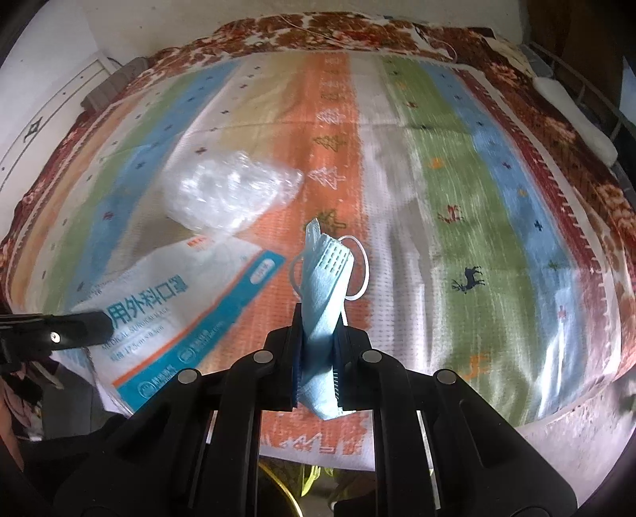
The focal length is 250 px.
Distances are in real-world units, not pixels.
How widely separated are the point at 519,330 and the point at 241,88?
2.002 feet

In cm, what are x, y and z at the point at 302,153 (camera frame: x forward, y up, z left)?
(29.5, 12.5, 1.7)

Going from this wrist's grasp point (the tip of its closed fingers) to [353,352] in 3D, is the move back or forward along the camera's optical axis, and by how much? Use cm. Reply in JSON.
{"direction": "back", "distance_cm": 4.6}

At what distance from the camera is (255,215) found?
0.226 metres

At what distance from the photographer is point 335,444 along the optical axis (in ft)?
0.497

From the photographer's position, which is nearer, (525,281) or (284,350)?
(284,350)

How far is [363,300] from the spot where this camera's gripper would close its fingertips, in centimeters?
8.2

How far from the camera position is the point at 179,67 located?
625mm

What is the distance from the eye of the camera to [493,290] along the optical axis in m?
0.191

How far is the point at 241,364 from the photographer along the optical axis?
0.073 meters

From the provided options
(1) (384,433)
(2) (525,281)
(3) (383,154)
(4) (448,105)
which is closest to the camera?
(1) (384,433)

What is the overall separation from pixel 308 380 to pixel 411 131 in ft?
1.144

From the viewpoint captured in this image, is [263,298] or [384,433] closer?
[384,433]

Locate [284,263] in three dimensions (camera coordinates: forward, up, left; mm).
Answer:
(223, -11, 29)

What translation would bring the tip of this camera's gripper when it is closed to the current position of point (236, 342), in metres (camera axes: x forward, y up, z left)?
(0.057, -0.039, 0.067)

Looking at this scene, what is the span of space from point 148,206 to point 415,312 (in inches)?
13.70

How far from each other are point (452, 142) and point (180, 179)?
1.180 feet

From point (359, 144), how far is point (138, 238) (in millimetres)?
314

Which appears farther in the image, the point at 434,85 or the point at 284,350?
the point at 434,85

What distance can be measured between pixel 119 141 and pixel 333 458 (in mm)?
715

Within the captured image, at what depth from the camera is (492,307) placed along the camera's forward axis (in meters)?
0.183

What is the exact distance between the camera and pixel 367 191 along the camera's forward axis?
26.1 cm

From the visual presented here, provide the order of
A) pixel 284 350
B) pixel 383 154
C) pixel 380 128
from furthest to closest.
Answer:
pixel 380 128
pixel 383 154
pixel 284 350

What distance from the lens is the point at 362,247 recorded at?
0.226 m

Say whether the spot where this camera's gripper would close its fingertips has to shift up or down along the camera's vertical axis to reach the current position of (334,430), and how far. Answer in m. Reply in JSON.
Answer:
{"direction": "down", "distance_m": 0.105}

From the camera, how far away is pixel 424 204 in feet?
0.815

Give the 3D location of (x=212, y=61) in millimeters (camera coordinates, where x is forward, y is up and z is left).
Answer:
(592, 654, 357)
